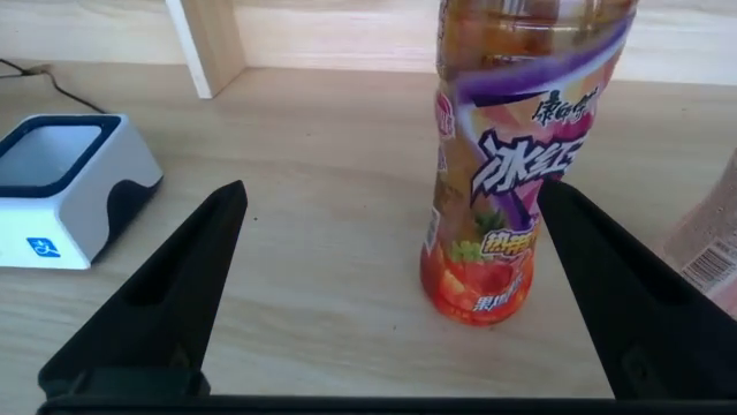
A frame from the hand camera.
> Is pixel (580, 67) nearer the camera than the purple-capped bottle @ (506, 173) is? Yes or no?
yes
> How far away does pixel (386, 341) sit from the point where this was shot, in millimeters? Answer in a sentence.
The depth of pixel (386, 341) is 215 mm.
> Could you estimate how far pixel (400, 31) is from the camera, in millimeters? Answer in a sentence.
The range from the camera to pixel (400, 31) is 441 mm.
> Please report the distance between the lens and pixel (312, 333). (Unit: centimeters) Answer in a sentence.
The distance between the lens and pixel (312, 333) is 22.1 cm.
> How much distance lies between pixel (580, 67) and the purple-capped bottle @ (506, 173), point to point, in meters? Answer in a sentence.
From pixel (580, 67) to the purple-capped bottle @ (506, 173) it is 0.044 m.
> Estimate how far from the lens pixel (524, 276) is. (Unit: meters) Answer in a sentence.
Relative to the camera, pixel (524, 276) sits at a depth of 0.200 m.
